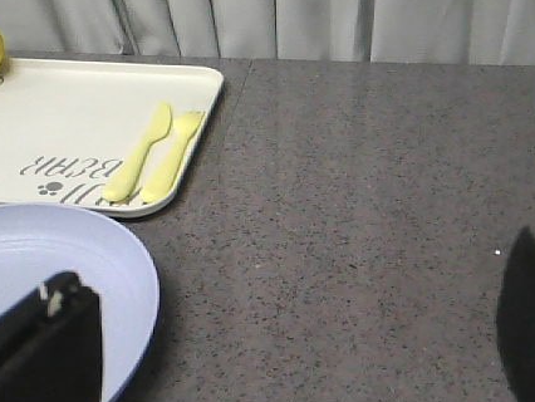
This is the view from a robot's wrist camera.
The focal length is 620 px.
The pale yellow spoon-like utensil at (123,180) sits 424 millimetres from the gripper's fingertips.
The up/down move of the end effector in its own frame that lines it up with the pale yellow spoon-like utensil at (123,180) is 141 millimetres down.
